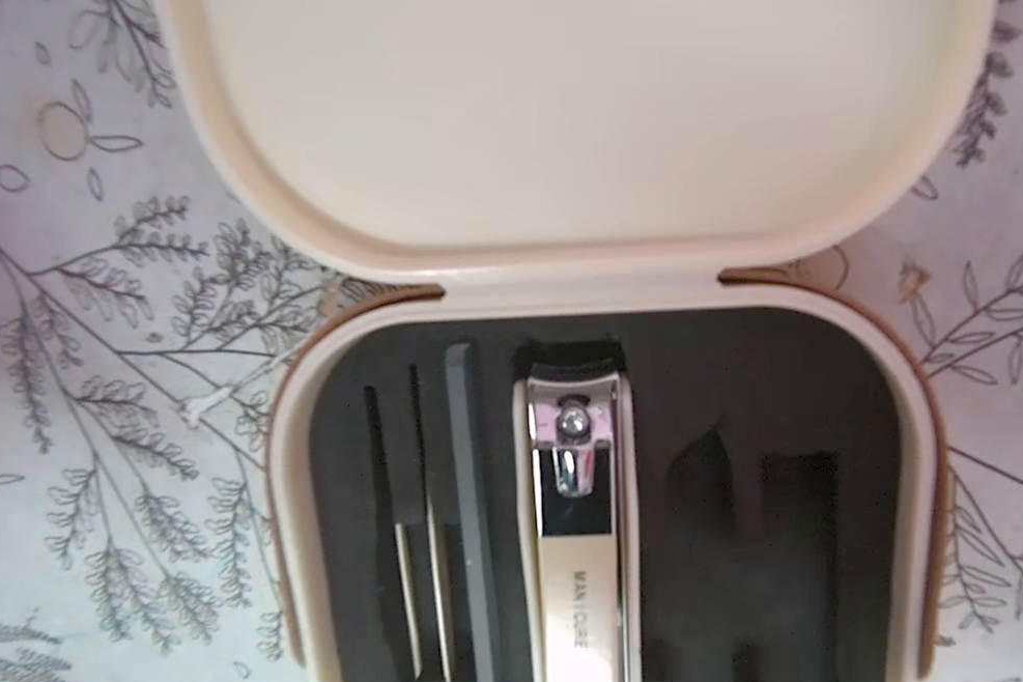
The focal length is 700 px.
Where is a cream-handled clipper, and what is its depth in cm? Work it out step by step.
Position in the image: (573, 406)
Edges: (529, 618), (638, 611)
Size in the image = sqrt((638 - 529)^2 + (618 - 611)^2) = 109 px
Real size: about 1.9 cm
Distance = focal length * real size / size in the image = 700 * 1.9 / 109 = 12.2 cm
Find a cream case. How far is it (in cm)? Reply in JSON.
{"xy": [567, 65], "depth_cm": 8.8}
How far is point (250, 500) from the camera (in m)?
0.141
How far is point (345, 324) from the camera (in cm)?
11.4
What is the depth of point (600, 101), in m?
0.091
